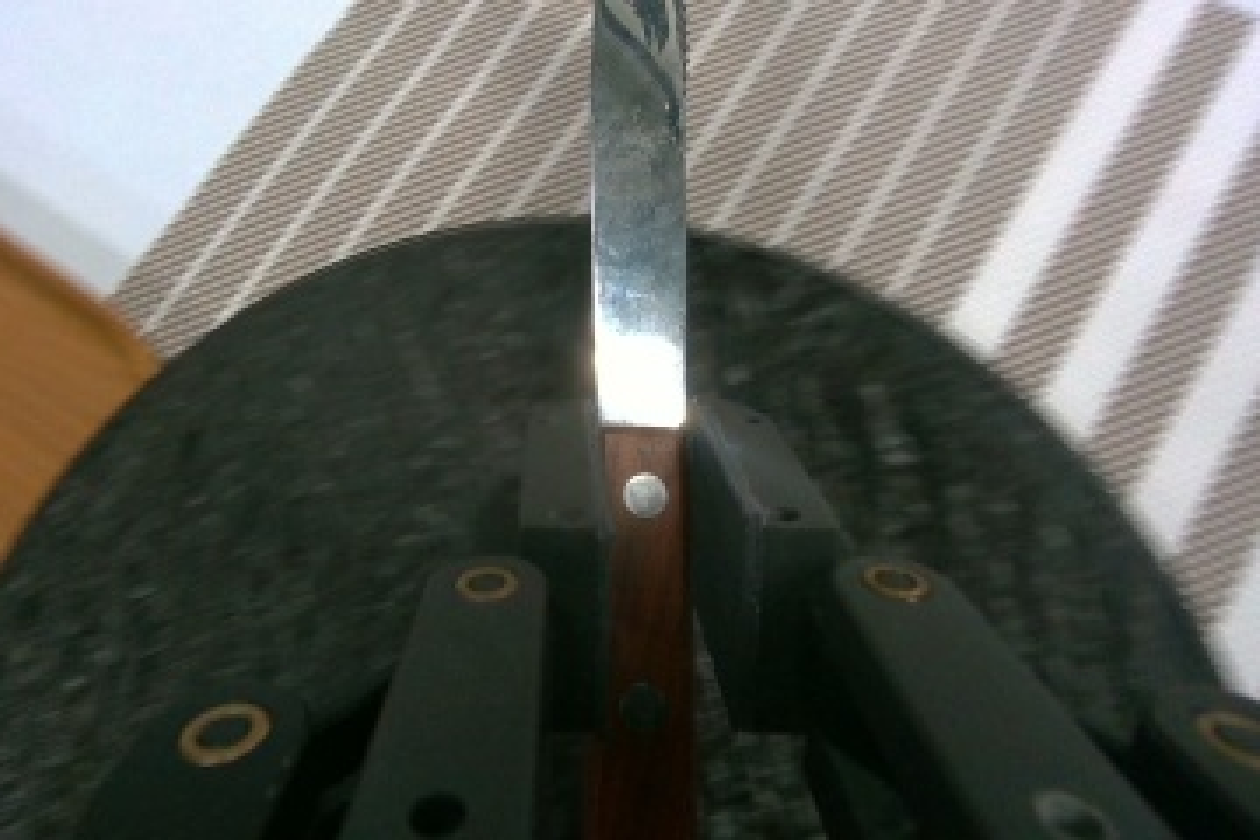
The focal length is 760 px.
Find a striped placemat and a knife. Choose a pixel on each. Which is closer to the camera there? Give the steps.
Striped placemat: pixel (1034, 159), depth: about 15.9 cm
Knife: pixel (642, 761), depth: about 8.7 cm
Depths: 8.7 < 15.9
Closer to the camera: knife
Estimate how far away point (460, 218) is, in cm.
16.2
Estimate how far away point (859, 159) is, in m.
0.161
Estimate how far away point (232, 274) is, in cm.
16.2
